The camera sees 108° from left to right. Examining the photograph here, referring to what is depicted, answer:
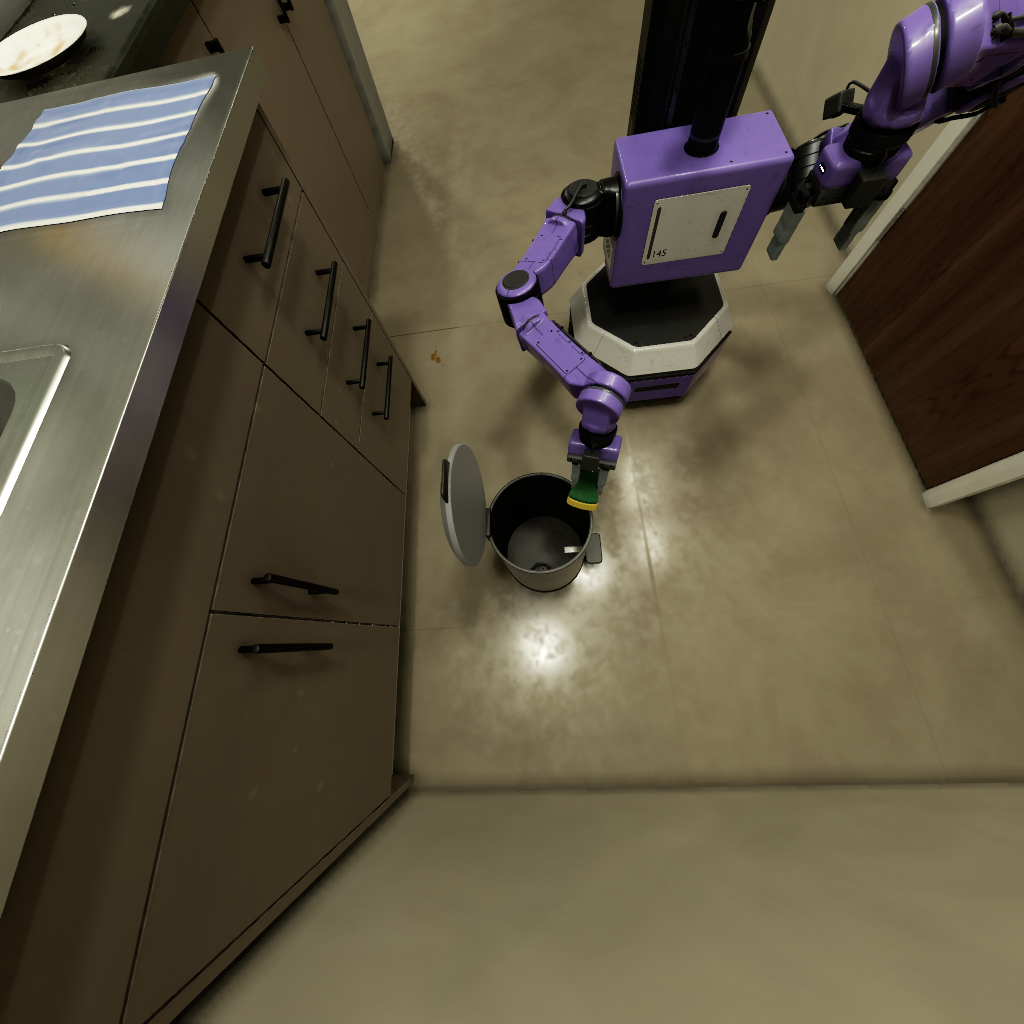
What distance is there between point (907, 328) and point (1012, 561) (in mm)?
718

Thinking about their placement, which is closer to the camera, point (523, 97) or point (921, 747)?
point (921, 747)

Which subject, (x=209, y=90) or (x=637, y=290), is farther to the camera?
(x=637, y=290)

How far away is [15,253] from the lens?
46.1 cm

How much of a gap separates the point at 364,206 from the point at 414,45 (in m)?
1.752

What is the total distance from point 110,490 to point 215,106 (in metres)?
0.595

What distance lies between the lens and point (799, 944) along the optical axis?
0.456 m

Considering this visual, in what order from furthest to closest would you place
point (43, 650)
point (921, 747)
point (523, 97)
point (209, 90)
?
point (523, 97) > point (921, 747) > point (209, 90) > point (43, 650)

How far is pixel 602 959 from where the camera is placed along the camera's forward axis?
0.449 meters

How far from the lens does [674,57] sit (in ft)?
2.368

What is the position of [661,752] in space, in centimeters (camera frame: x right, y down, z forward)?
(39.5, 63.5, 96.8)

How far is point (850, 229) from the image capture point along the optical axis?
57.3 cm

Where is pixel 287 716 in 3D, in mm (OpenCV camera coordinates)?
(-351, 320, 573)

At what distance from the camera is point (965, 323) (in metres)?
0.963

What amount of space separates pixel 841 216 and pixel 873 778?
192.4 cm

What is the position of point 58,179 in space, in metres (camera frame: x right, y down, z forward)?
(-0.628, -0.461, 0.508)

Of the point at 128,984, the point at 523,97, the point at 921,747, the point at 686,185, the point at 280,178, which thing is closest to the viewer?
the point at 128,984

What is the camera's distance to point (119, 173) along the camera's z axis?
1.618 ft

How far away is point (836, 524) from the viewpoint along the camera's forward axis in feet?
3.612

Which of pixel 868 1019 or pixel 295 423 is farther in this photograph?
pixel 295 423

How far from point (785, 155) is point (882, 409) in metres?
0.897

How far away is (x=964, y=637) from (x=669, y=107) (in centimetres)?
148.9

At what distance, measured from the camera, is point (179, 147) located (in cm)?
49.4
